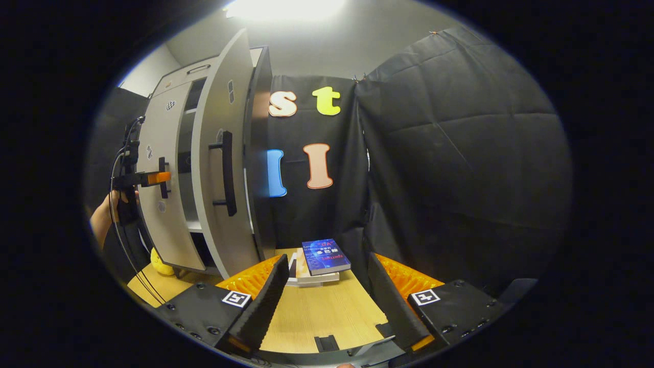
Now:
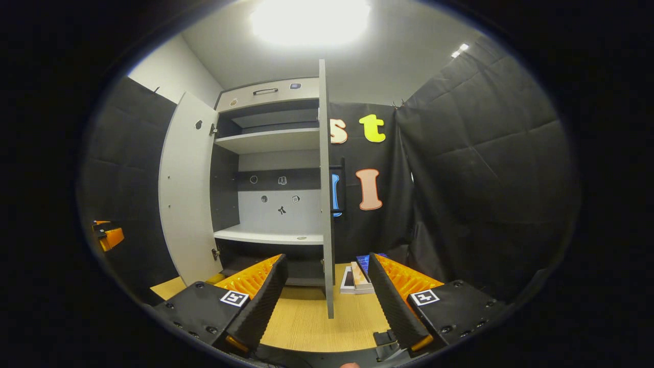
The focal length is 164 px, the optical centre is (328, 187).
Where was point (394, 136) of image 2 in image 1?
[351, 110]
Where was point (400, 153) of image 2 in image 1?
[356, 127]
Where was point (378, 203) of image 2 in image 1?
[328, 181]
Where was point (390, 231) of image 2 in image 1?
[343, 213]
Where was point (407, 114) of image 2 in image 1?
[368, 87]
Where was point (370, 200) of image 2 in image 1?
[319, 177]
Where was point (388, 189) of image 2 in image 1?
[340, 167]
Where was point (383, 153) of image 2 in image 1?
[337, 127]
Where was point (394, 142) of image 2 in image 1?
[350, 116]
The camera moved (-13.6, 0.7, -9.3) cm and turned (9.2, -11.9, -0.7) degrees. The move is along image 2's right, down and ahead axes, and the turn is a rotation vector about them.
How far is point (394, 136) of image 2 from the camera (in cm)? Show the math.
Match in image 1: (351, 110)
Lens distortion: too large to triangulate
Depth ≈ 118.9 cm
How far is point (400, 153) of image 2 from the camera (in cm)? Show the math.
Match in image 1: (356, 127)
Lens distortion: too large to triangulate
Depth ≈ 115.0 cm
